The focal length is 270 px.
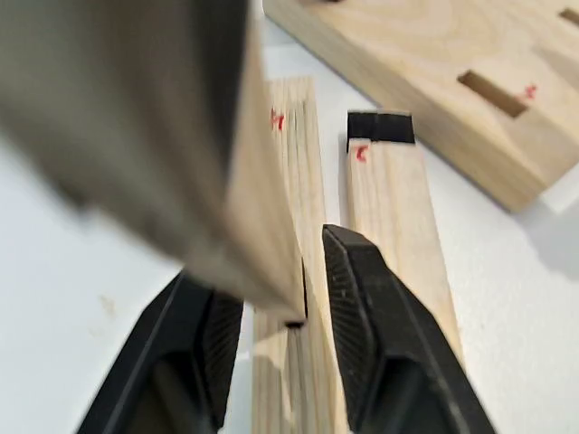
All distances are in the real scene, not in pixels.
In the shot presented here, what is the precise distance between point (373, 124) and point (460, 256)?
3.24 inches

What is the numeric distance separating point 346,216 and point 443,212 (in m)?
0.051

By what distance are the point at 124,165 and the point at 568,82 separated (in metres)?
0.211

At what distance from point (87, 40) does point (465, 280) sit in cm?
15.6

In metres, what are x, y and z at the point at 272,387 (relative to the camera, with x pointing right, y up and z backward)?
(-0.006, -0.064, -0.108)

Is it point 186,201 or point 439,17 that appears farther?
point 439,17

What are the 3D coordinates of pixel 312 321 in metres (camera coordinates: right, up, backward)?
(0.010, -0.040, -0.112)

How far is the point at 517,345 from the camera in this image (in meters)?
0.119

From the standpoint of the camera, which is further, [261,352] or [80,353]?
[80,353]

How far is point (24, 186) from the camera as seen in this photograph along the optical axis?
18.6 centimetres

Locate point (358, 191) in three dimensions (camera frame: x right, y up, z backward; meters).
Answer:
(0.036, 0.017, -0.137)

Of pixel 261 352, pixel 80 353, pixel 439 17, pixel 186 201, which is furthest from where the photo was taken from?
pixel 439 17

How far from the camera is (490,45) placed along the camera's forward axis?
15.8 centimetres

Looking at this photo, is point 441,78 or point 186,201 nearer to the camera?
point 186,201

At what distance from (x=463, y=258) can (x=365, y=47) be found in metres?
0.135

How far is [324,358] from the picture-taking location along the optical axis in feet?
0.357

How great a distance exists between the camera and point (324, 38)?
0.188 metres

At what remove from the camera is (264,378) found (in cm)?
10.9

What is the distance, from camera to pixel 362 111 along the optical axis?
0.155m

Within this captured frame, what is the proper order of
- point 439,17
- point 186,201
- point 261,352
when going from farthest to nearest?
1. point 439,17
2. point 261,352
3. point 186,201

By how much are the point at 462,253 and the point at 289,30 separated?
0.201 meters

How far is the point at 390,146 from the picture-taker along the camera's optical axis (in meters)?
0.145

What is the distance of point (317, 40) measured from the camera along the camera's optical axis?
0.635ft
